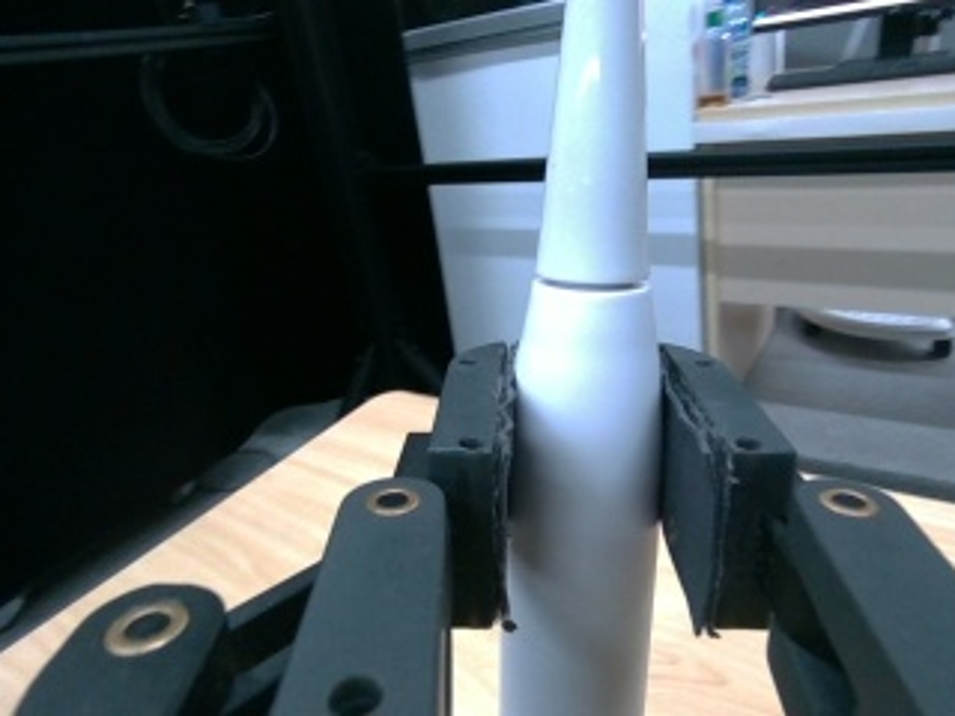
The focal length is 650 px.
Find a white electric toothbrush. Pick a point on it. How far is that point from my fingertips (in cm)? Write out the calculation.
Where the fingertips would meet: at (575, 395), depth ≈ 11.2 cm
White electric toothbrush: at (589, 368), depth ≈ 9.0 cm
Ahead = object depth - fingertip depth = 9.0 - 11.2 = -2.2 cm
Right of the fingertips ≈ 0.0 cm
Down from the fingertips ≈ -0.5 cm
Straight-line distance = sqrt(ahead^2 + right^2 + down^2) = sqrt((-2.2)^2 + 0.0^2 + (-0.5)^2) = 2.3 cm
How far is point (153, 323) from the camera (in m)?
1.275
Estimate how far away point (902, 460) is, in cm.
129.0
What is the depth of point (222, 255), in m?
1.363
